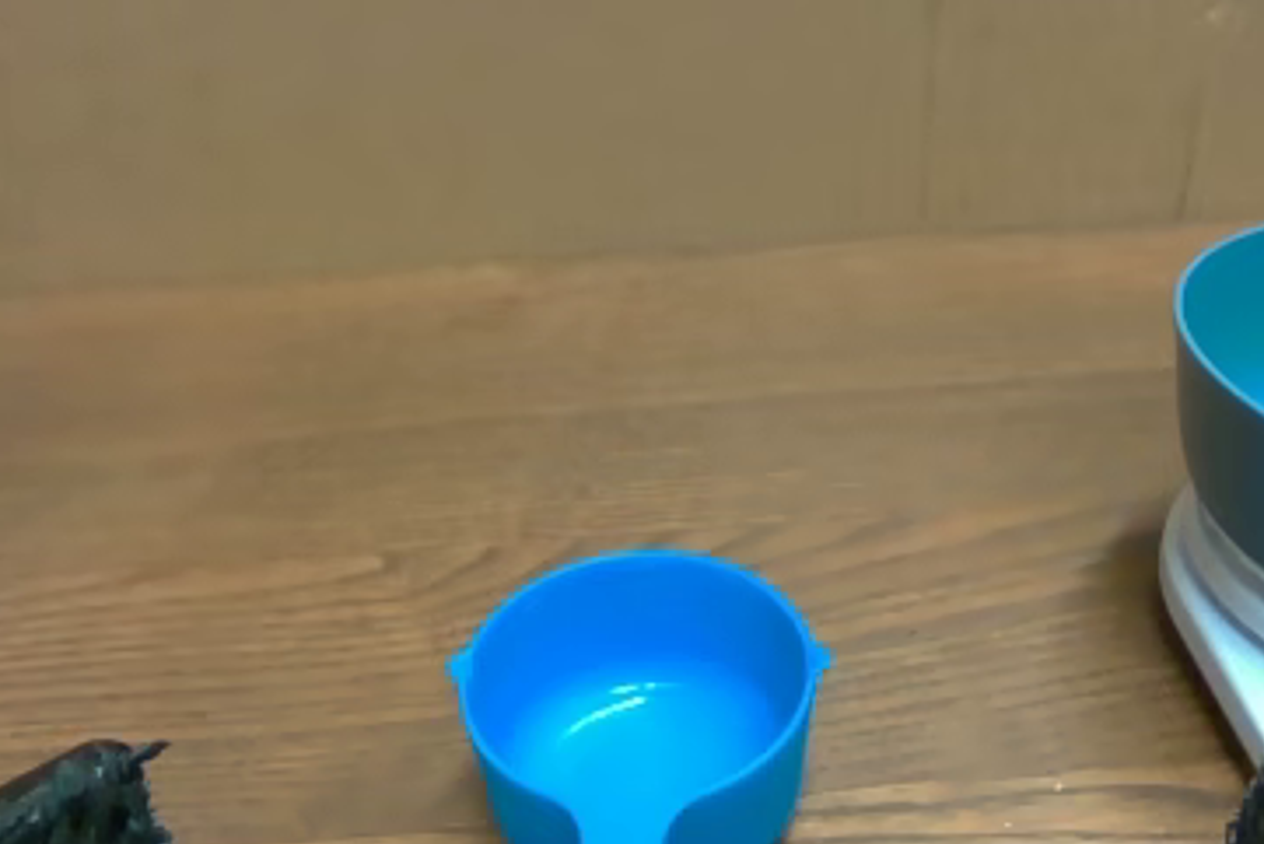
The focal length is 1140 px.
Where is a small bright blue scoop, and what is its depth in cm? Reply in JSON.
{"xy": [635, 677], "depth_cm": 32.0}
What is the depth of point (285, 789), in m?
0.309
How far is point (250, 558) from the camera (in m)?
0.398
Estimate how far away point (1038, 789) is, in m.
0.299
